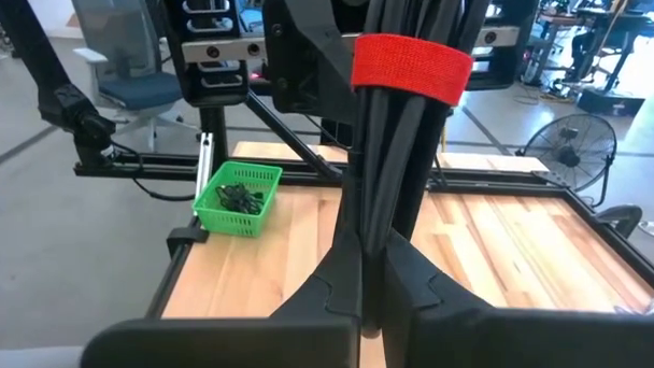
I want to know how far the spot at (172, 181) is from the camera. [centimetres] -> 70.2 centimetres
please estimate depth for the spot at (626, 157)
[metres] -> 2.973 metres
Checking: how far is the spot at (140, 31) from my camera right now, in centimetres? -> 246.4 centimetres
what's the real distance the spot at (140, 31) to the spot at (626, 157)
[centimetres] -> 404.7 centimetres
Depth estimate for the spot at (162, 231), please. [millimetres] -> 1774 millimetres
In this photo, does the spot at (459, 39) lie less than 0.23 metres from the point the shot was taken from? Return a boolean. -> true
